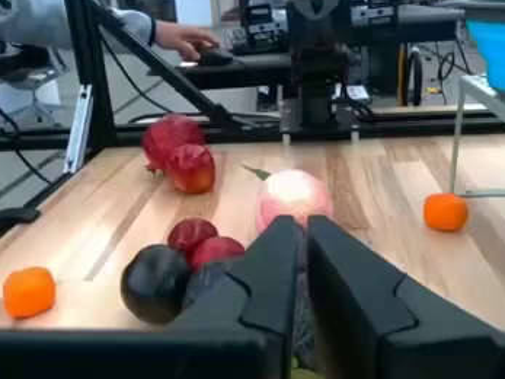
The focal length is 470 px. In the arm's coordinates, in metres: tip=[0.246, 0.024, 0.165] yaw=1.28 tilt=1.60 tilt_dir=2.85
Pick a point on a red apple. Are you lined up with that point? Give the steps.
Red apple: pixel (219, 248)
Where the gripper would land if lowered straight down: below the picture
Error right in the picture ≈ -0.051 m
Error up in the picture ≈ 0.237 m
Picture right, in the arm's axes = (cos(yaw), sin(yaw)) = (cos(1.28), sin(1.28)) = (0.287, 0.958)
Picture up, in the arm's axes = (-sin(yaw), cos(yaw)) = (-0.958, 0.287)
Move = error right × picture right + error up × picture up = -0.051 × (0.287, 0.958) + 0.237 × (-0.958, 0.287) = (-0.242, 0.019) m
Goal = tip + move = (0.246, 0.024) + (-0.242, 0.019) = (0.004, 0.043) m
Length of the move = √((-0.242)² + 0.019²) = 0.243 m
Lined up (within 0.02 m)? 0.243 ≥ 0.02, so no
